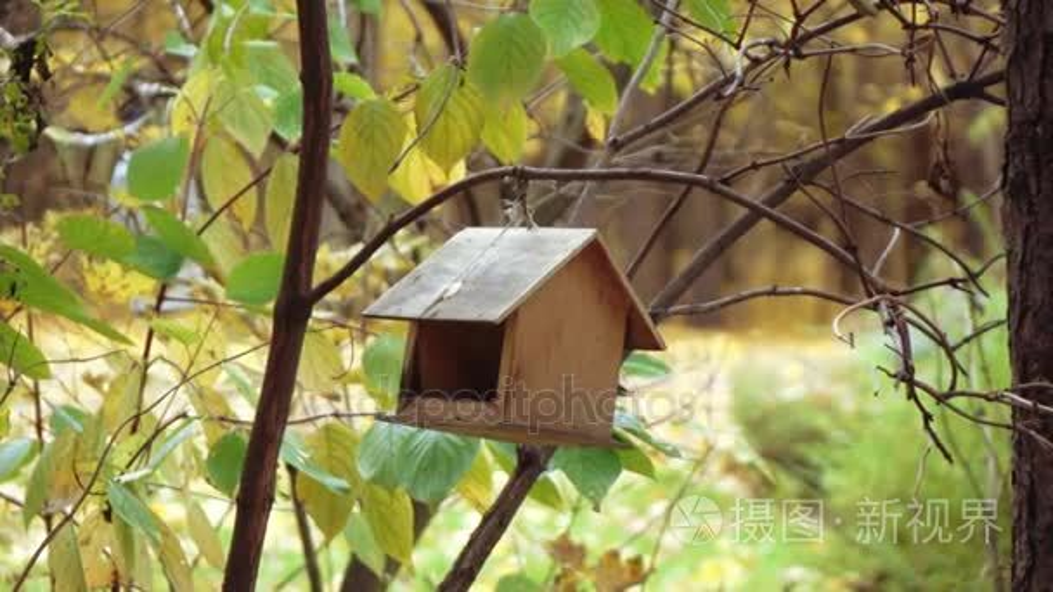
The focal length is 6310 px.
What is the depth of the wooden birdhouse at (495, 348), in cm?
697.2
